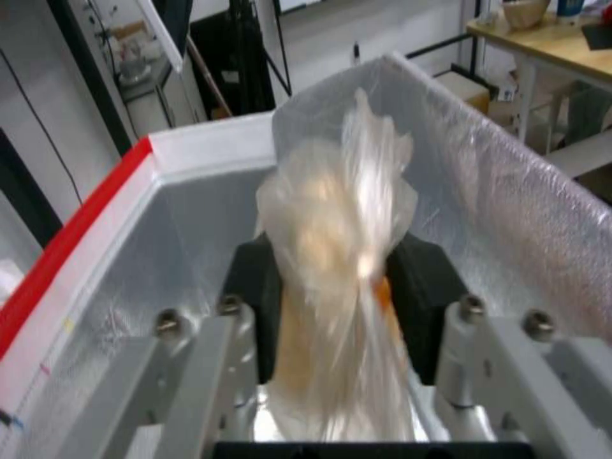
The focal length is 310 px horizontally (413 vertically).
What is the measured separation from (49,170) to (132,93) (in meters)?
0.729

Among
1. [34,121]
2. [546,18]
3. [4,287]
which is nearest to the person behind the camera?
[4,287]

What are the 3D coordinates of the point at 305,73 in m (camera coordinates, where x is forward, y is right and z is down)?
(2.464, -0.005, -0.928)

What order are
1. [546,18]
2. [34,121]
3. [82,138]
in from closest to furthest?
[34,121] → [82,138] → [546,18]

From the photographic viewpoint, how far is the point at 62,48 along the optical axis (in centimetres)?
90.9

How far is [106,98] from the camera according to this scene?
3.365 feet

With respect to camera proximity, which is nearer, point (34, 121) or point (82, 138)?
point (34, 121)

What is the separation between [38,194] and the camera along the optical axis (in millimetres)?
672

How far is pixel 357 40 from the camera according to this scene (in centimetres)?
244.8

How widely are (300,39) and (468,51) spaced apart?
1.430 meters

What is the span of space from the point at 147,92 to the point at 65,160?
0.670 metres

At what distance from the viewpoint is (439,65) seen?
2696 millimetres

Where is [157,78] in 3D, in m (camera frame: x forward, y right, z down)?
(1.519, -0.739, -0.557)

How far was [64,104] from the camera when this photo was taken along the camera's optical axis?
0.864 metres

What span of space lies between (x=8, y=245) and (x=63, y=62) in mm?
450

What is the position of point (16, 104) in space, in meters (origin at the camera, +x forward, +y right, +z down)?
(0.689, -0.655, -0.208)

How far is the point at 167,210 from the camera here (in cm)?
28.4

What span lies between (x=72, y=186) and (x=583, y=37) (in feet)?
4.979

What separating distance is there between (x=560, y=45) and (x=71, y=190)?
1.453 m

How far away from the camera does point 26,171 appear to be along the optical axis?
65.5cm

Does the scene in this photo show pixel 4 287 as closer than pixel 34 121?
Yes

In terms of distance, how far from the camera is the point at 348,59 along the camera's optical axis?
2.498 metres
